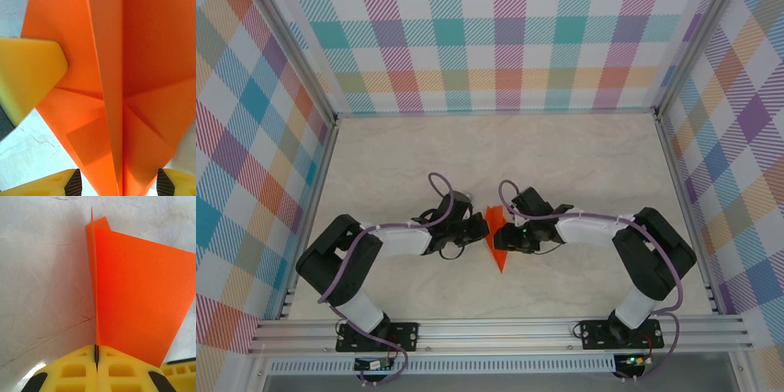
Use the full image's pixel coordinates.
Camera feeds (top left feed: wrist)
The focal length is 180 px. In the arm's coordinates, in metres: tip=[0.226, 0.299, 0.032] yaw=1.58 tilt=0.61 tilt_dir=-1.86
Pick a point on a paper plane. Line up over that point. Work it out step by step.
Paper plane: at (164, 68)
Going straight down, the gripper lands at: (127, 169)
Error right in the picture ≈ 0.016 m
Error up in the picture ≈ 0.055 m
Picture right, in the arm's axes = (cos(yaw), sin(yaw)) = (cos(1.58), sin(1.58)) = (-0.009, 1.000)
Picture up, in the arm's axes = (-sin(yaw), cos(yaw)) = (-1.000, -0.009)
Move = error right × picture right + error up × picture up = 0.016 × (-0.009, 1.000) + 0.055 × (-1.000, -0.009) = (-0.055, 0.016) m
Target = tip + move = (0.226, 0.299) + (-0.055, 0.016) = (0.171, 0.315) m
Length of the move = √((-0.055)² + 0.016²) = 0.057 m
Lined up to begin with (within 0.02 m)? 0.057 ≥ 0.02, so no
